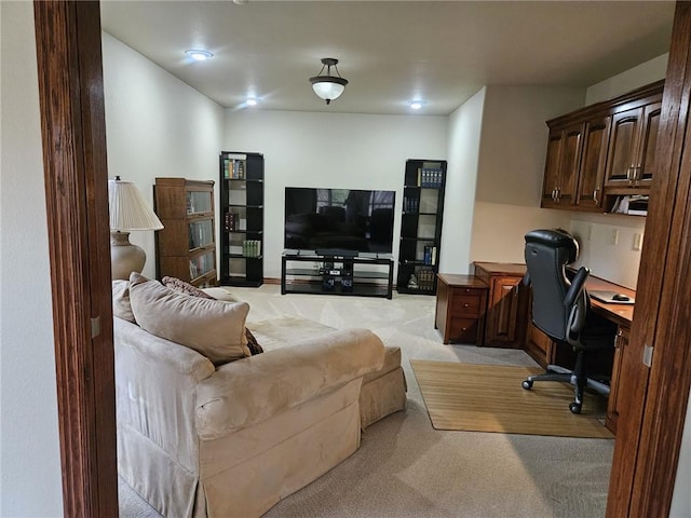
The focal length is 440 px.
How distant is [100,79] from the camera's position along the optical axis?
1.17 m

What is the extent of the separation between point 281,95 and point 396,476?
14.2 feet

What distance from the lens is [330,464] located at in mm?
2238

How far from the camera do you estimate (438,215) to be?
6.08 m

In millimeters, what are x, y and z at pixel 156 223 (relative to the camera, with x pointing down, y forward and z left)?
(-240, 3023, 1294)

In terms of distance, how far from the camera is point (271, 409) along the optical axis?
176 centimetres

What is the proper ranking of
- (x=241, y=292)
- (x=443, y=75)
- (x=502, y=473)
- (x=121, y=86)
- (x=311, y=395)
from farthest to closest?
1. (x=241, y=292)
2. (x=443, y=75)
3. (x=121, y=86)
4. (x=502, y=473)
5. (x=311, y=395)

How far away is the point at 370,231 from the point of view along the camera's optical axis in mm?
5934

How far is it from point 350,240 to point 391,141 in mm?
1515

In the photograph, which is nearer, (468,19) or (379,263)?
(468,19)

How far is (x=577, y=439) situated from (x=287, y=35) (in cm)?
324

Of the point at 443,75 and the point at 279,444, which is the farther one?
the point at 443,75

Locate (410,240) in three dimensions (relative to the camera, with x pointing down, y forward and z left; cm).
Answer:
(-27, 623, -92)

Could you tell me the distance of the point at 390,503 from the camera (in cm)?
203

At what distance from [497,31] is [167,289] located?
2.59 metres

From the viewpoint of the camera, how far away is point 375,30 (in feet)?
9.73

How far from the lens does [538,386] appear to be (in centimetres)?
338

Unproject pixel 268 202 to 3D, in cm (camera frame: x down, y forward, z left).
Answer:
(-81, 633, 110)

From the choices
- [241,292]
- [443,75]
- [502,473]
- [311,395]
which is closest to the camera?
[311,395]

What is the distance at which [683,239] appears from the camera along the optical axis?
3.77 ft

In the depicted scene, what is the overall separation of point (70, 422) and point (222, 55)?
10.6ft

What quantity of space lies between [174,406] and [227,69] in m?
3.35

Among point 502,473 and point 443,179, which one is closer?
point 502,473
